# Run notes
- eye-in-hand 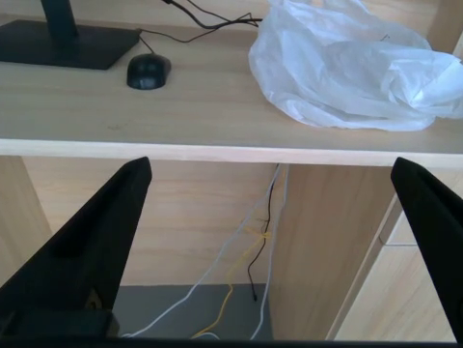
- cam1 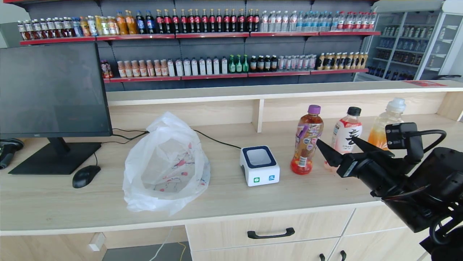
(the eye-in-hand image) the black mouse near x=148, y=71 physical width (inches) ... 2.1
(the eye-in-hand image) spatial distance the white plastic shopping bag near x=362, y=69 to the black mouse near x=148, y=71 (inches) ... 10.8
